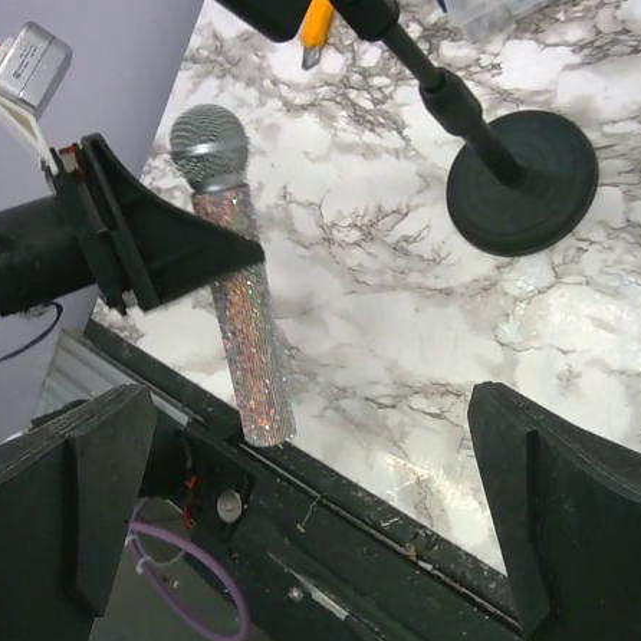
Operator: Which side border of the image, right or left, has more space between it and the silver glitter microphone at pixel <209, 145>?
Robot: right
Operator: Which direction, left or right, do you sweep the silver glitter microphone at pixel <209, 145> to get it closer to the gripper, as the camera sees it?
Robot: right
